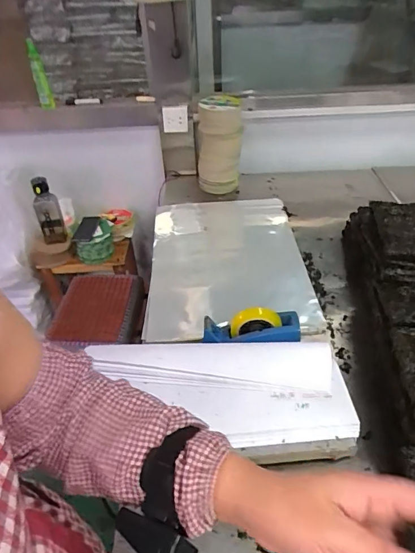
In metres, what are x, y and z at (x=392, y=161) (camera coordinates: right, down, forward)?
(0.748, -0.465, 1.639)

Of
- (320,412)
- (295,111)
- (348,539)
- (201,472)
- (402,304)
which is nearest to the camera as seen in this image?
(348,539)

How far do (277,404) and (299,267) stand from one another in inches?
19.14

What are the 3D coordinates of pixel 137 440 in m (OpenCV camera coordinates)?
(-0.060, 0.139, 0.344)

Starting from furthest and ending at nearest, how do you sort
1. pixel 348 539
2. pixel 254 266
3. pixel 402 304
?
pixel 254 266 → pixel 402 304 → pixel 348 539

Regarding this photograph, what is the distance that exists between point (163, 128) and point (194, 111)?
0.454 feet

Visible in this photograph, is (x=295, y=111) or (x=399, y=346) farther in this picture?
(x=295, y=111)

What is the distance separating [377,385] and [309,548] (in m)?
0.611

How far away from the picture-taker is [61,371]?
0.360m

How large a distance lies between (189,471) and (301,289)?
2.616 ft

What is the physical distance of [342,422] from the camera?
0.700 meters

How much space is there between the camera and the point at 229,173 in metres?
1.430

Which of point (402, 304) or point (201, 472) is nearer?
point (201, 472)

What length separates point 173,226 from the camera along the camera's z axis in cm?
146.6

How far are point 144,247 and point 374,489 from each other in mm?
1560

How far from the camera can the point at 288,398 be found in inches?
28.75

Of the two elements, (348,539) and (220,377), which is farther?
(220,377)

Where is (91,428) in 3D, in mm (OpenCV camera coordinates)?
(-102, 134, 357)

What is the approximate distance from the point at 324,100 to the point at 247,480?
142.9cm

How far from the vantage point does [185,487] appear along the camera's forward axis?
0.307 m

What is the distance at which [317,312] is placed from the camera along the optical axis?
3.161ft

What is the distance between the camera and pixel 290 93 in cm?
142.7

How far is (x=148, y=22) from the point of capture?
1.253m
